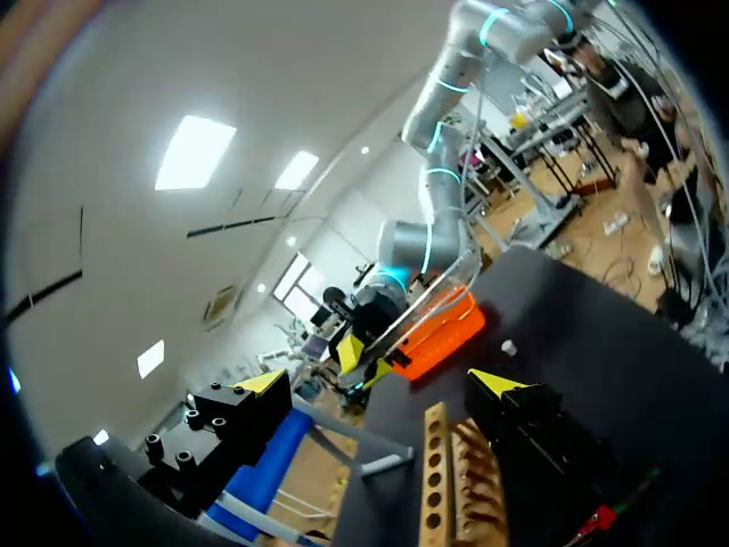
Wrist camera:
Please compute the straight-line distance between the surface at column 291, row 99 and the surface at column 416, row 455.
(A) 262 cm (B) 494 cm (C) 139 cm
A

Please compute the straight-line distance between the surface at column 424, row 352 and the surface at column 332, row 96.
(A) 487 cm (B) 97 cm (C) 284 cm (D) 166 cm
C

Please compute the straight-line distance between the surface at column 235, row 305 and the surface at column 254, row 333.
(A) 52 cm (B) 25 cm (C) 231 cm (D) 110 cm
D

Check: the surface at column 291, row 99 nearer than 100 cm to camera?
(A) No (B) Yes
A

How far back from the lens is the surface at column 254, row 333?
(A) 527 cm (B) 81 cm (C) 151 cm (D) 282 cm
A

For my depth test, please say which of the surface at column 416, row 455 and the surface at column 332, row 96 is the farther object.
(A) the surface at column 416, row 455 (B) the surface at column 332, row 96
B

